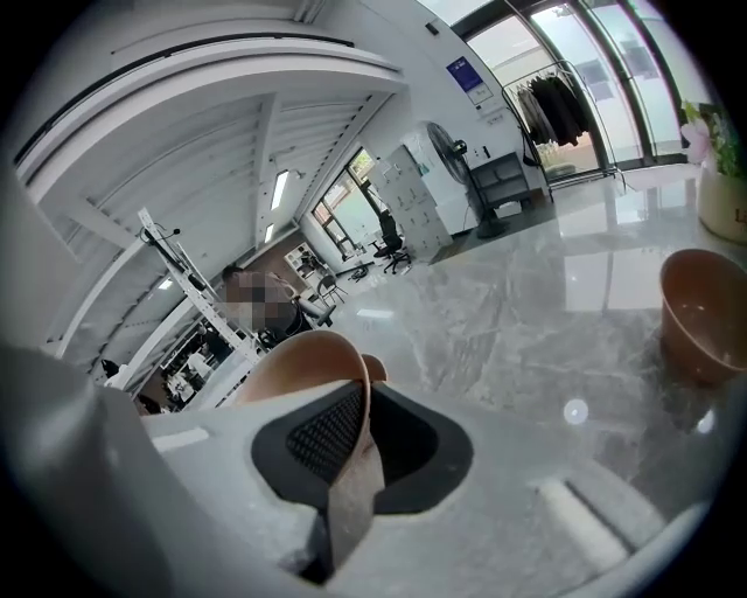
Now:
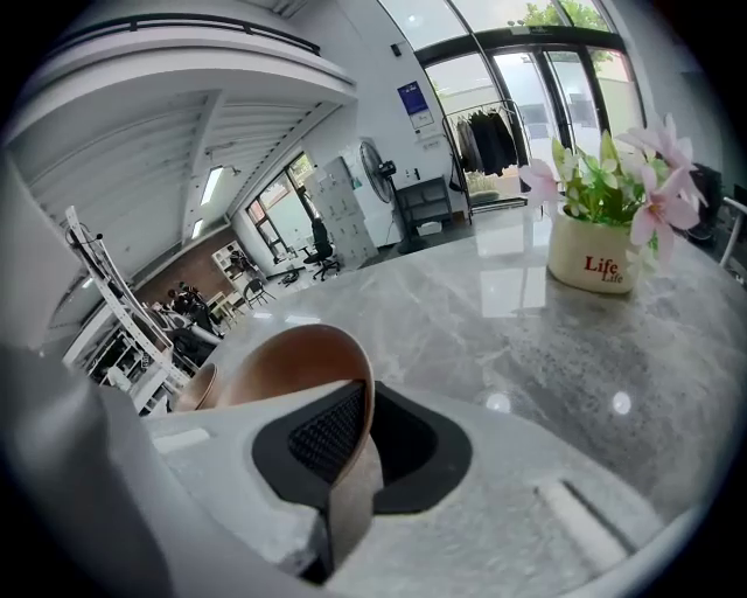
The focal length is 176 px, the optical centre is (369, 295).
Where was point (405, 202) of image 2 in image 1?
[478, 183]
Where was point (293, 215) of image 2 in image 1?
[358, 212]
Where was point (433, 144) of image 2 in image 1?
[497, 118]
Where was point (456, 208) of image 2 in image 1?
[534, 185]
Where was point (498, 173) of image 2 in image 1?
[573, 142]
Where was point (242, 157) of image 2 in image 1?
[304, 160]
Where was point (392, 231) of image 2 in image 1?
[469, 216]
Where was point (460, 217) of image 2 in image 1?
[539, 195]
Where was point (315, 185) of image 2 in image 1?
[380, 177]
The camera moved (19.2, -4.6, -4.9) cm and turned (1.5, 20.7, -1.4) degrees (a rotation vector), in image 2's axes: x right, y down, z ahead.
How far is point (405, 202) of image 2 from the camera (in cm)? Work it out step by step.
Same point in image 1: (478, 183)
Lens distortion: too large to triangulate
Estimated depth ≈ 264.4 cm
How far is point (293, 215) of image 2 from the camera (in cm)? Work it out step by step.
Same point in image 1: (358, 212)
Lens distortion: too large to triangulate
Estimated depth ≈ 430.3 cm
